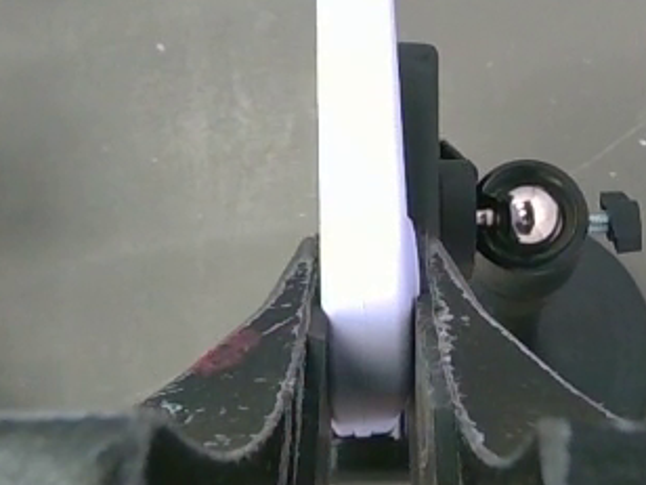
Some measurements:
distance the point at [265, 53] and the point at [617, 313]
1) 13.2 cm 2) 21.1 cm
2
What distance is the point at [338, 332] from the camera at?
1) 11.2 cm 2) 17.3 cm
1
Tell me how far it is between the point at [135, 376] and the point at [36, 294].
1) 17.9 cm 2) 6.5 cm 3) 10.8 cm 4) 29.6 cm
2
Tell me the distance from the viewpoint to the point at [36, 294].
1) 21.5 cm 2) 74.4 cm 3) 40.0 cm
3
